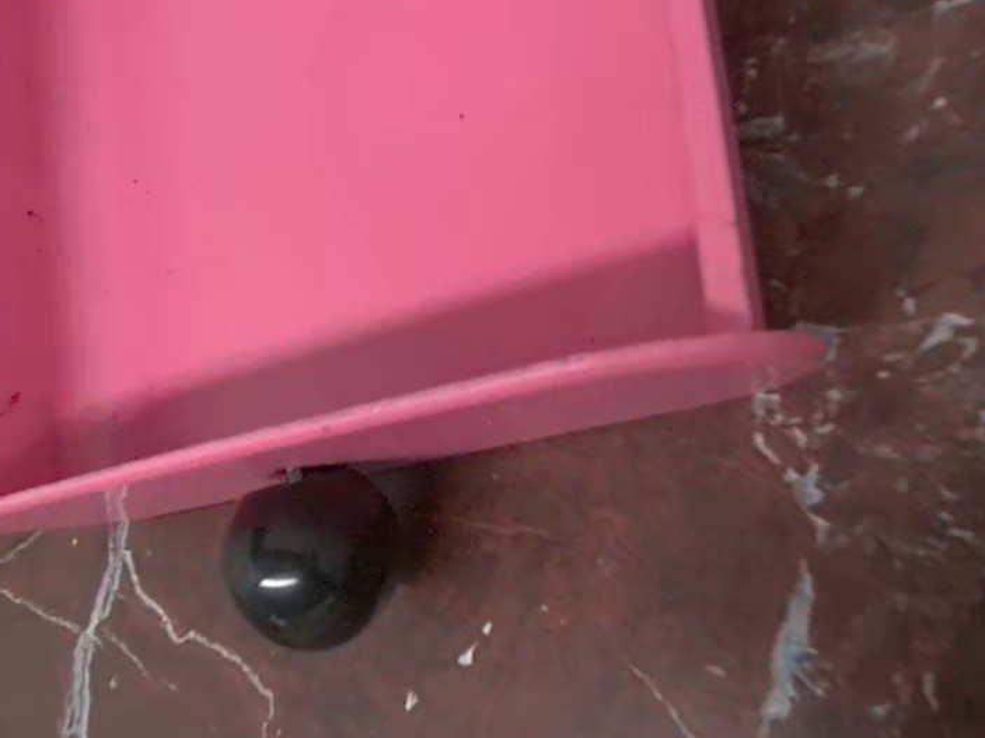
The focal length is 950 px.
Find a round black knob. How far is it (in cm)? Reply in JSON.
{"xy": [313, 538], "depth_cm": 15.3}
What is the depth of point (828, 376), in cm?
13.9
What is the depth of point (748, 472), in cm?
14.5
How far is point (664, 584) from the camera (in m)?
0.15
